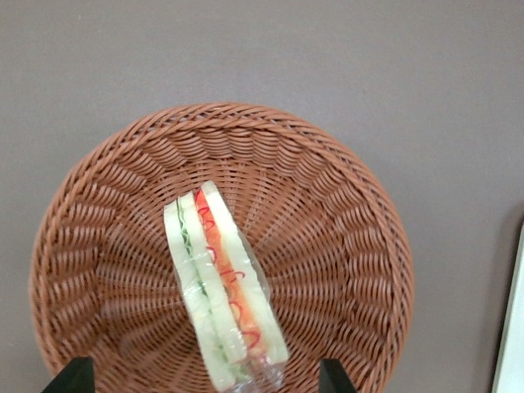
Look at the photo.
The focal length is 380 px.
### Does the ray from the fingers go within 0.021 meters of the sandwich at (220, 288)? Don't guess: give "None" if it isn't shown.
Yes.

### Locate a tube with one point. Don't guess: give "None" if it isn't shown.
None

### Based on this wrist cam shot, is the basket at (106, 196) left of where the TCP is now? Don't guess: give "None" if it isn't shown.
Yes.

